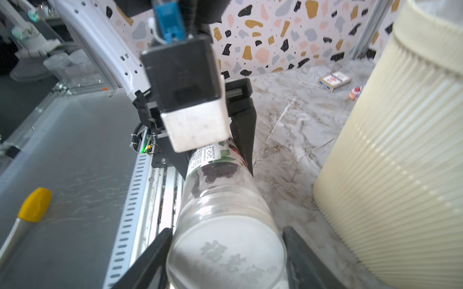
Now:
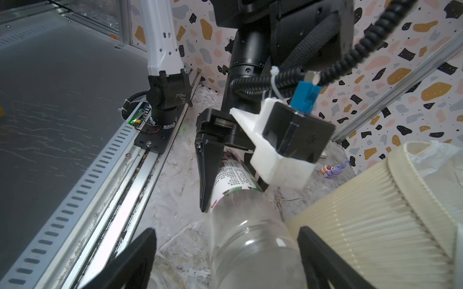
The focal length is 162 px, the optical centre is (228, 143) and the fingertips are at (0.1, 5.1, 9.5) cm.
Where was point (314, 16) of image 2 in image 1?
out of view
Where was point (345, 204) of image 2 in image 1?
[366, 114]
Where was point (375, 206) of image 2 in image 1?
[398, 95]
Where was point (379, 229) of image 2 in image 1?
[415, 119]
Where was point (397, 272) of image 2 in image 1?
[461, 160]
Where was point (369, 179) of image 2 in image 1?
[380, 68]
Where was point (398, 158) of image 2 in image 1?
[403, 16]
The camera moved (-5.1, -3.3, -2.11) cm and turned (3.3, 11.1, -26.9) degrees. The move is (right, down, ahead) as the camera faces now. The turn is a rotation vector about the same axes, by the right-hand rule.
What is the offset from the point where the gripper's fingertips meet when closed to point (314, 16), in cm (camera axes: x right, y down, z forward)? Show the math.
Same point in image 1: out of view, so can't triangulate
Depth by eye ≈ 13.2 cm
Right of the camera ≈ 7.1 cm
Down from the camera ≈ -9.7 cm
Offset = (right, down, depth) - fingertips = (7.1, -9.7, 13.2) - (0.1, 5.1, 9.5) = (7.0, -14.8, 3.7) cm
Is that point where the fingertips would close? no
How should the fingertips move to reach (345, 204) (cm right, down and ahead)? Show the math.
Same point in image 1: (366, 114)
Lens distortion: small
Corrected for the turn = (366, 114) rotated by (-3.3, -11.1, 26.9) degrees = (316, 177)
Parallax in x = 316 - 345 = -29 px
Pixels from centre = 316 - 228 = 88 px
Depth = (focal length × move right - pixels from centre × move ahead) / parallax = (162 × (-5.1) - 88 × (-2.11)) / (-29) = (-826.2 - (-185.68)) / (-29) = -640.52 / (-29) = 22.1 cm
Right of the camera ≈ 16.1 cm
Down from the camera ≈ 7.8 cm
Offset = (right, down, depth) - fingertips = (16.1, 7.8, 22.1) - (0.1, 5.1, 9.5) = (16.0, 2.7, 12.6) cm
Is that point where the fingertips would close? no
